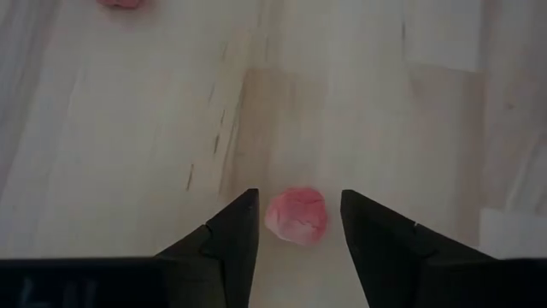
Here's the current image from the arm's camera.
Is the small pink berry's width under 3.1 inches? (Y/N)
Y
